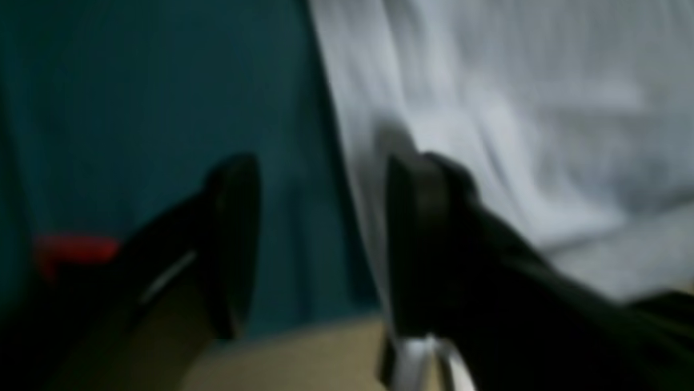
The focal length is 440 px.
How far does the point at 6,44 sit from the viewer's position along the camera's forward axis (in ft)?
0.537

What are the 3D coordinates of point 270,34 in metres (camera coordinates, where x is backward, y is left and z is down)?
(-0.174, 0.030, -0.063)

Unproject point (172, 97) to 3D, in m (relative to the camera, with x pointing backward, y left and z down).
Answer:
(-0.170, 0.068, -0.038)

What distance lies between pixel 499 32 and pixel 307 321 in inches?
5.64

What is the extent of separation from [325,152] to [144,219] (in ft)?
0.250

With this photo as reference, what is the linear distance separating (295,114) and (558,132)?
11.0cm

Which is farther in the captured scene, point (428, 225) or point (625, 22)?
point (625, 22)

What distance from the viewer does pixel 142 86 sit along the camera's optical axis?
169mm

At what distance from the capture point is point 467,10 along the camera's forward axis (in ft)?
0.599

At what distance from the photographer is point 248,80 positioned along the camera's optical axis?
0.173 m

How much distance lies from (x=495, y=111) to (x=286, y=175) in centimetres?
9.0

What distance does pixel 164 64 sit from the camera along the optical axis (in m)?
0.170

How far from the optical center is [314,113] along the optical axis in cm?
17.6

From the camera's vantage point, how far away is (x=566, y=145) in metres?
0.188

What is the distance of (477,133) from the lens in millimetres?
183

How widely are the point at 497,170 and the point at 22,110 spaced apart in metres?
0.189

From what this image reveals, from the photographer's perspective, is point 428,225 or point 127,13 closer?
point 428,225

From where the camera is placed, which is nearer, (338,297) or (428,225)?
(428,225)

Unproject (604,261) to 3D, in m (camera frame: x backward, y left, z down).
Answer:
(-0.190, -0.112, 0.029)

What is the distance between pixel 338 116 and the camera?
17.7cm
